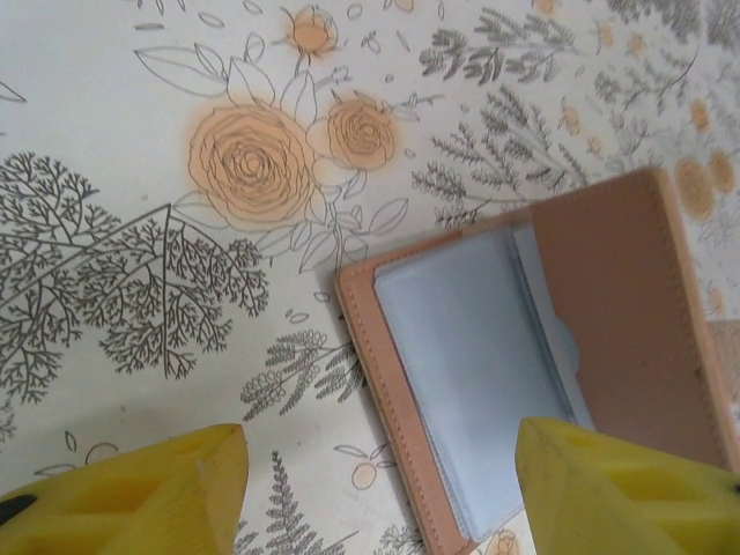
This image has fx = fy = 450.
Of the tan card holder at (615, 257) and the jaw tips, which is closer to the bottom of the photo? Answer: The jaw tips are nearer the bottom of the photo than the tan card holder at (615, 257).
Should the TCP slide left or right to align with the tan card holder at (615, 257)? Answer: Going by the photo, right.
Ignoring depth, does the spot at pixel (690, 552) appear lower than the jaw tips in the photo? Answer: Yes.
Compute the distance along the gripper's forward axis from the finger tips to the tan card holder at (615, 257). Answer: The tan card holder at (615, 257) is 2.2 inches ahead.
